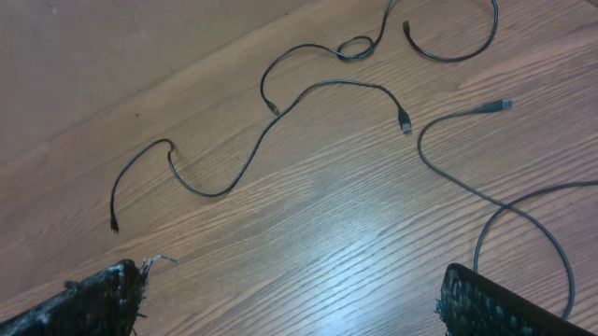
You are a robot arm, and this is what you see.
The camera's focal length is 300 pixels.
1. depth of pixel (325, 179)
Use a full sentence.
The distance between the lens and pixel (325, 179) is 49.0 cm.
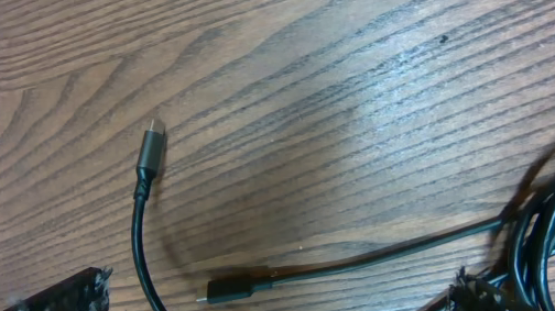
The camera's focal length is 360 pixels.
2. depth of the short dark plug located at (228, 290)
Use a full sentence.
The distance between the lens and the short dark plug located at (228, 290) is 18.9 cm.
